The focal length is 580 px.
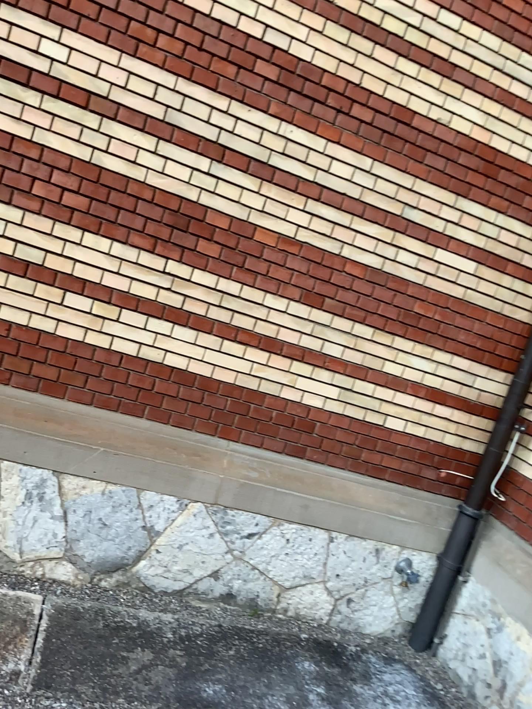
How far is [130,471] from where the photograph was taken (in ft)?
9.18

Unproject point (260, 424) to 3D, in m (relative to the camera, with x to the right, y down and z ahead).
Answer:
(-0.02, 0.40, 3.02)

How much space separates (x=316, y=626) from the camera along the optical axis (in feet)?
10.2

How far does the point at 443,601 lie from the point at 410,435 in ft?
3.00

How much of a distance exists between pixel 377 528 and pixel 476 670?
801 millimetres

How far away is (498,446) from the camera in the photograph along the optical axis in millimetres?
3150

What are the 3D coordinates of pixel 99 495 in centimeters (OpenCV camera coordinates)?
(-78, 71, 277)

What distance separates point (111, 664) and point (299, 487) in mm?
1202

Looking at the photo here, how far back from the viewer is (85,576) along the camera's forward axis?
111 inches

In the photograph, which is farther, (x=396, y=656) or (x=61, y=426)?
(x=396, y=656)

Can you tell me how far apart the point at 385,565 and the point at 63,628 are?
1.70 metres

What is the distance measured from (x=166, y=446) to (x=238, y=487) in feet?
1.40

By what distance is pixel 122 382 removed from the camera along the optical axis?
9.23 ft

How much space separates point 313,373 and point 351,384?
229 millimetres

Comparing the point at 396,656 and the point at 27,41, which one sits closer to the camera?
the point at 27,41

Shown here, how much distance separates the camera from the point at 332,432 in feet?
10.3

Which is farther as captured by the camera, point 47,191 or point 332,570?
point 332,570

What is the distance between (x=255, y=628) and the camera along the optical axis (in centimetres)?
291

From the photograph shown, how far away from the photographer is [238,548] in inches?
118

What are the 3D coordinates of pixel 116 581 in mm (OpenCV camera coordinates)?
(-726, 1145, 2850)

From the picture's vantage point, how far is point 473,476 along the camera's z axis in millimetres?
3213
